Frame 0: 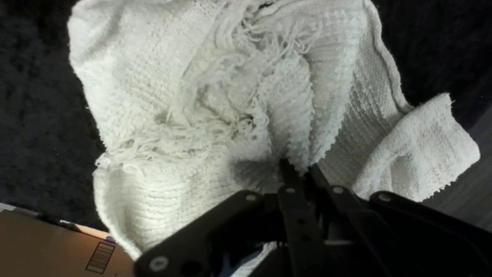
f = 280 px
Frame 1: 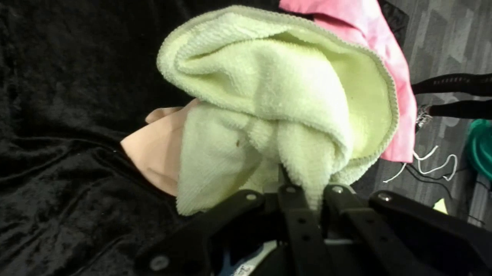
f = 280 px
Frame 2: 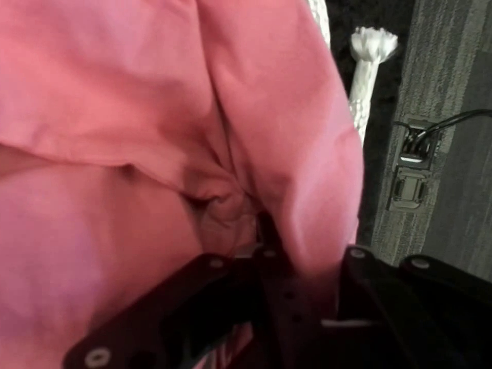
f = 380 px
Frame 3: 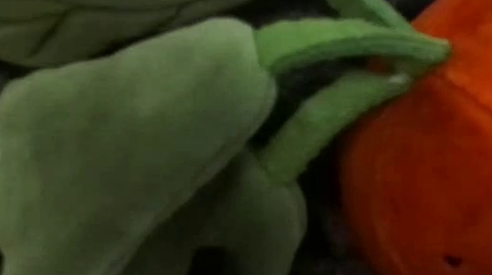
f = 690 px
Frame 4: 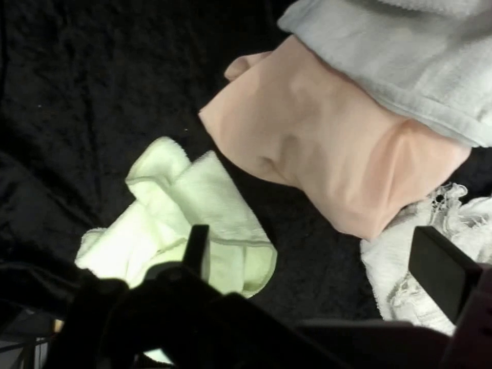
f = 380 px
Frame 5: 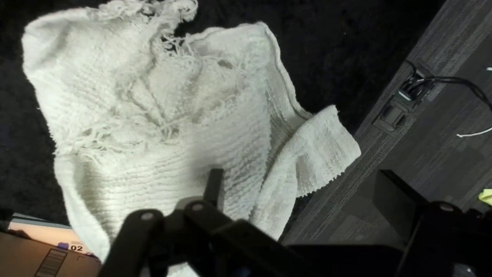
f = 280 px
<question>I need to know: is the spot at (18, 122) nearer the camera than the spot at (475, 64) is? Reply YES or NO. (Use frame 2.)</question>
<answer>YES</answer>
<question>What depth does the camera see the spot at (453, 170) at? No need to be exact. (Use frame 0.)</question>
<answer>18 centimeters</answer>
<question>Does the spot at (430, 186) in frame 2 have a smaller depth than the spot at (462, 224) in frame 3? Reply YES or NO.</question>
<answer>NO</answer>
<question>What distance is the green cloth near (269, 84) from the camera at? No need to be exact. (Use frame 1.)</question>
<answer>14 centimeters</answer>
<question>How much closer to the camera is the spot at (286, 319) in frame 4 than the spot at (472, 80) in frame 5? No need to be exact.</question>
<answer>93 centimeters</answer>
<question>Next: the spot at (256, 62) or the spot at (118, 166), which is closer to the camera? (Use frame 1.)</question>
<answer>the spot at (256, 62)</answer>
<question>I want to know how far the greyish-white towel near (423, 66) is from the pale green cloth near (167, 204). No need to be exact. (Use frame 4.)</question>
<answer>23 centimeters</answer>
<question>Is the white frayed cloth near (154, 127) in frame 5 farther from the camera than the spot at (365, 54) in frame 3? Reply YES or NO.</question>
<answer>YES</answer>
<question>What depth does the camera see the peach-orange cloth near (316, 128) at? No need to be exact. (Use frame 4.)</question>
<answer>30 centimeters</answer>
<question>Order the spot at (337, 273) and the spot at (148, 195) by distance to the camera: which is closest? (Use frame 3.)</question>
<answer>the spot at (148, 195)</answer>
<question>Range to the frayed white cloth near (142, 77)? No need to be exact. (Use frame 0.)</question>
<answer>16 centimeters</answer>
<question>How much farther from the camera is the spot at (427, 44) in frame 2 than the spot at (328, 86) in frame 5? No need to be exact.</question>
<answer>104 centimeters</answer>
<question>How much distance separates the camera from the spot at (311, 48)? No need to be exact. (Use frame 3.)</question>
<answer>13 centimeters</answer>
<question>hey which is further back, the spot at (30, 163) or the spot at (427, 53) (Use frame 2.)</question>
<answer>the spot at (427, 53)</answer>
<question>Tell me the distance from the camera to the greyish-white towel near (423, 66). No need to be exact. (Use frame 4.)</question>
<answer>29 centimeters</answer>
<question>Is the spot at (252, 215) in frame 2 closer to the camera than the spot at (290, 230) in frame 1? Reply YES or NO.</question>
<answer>NO</answer>
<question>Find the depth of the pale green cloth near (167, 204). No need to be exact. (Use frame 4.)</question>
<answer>30 centimeters</answer>
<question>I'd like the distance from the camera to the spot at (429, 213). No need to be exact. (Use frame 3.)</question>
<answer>14 centimeters</answer>
